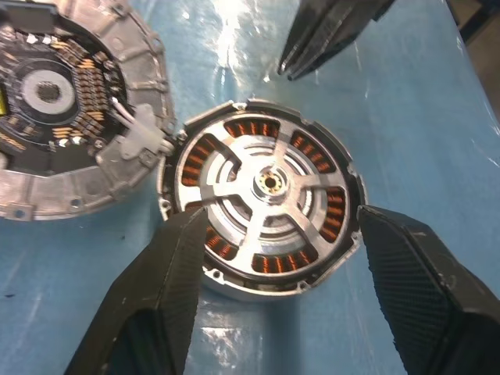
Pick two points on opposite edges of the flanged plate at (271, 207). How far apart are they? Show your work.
Real span ≈ 9.0 cm
Edge pixels: (206, 113), (321, 280)
Apparent span = √((321 - 206)² + (280 - 113)²) = 203 px
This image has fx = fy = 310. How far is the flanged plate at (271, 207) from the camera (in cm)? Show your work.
Depth = focal length × real span / apparent span = 310 × 9.0 / 203 = 13.7 cm
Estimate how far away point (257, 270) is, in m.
0.121
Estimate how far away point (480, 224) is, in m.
0.207
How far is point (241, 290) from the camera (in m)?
0.117
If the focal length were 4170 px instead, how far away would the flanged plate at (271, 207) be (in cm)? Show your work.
Depth = focal length × real span / apparent span = 4170 × 9.0 / 203 = 184.9 cm
